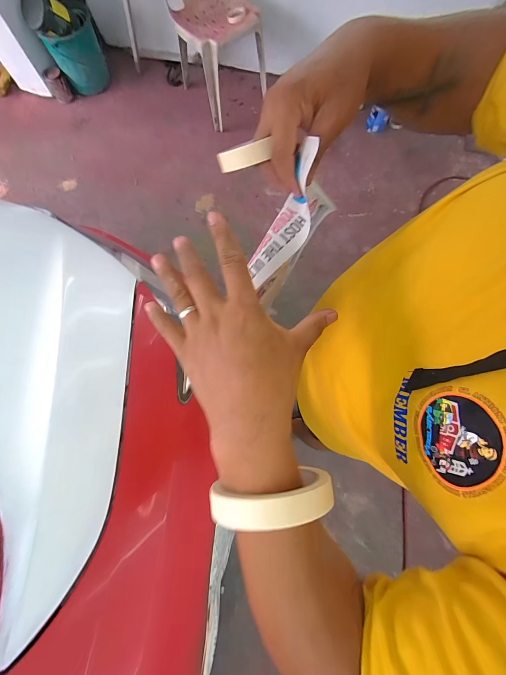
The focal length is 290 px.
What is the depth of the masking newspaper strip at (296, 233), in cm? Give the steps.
Edges: (319, 138), (254, 287)
Physical span ≈ 16.4 cm
Span in pixels = √((319 − 254)² + (287 − 138)²) = 163 px
Distance from the camera = focal length × physical span / span in pixels = 290 × 16.4 / 163 = 29.2 cm
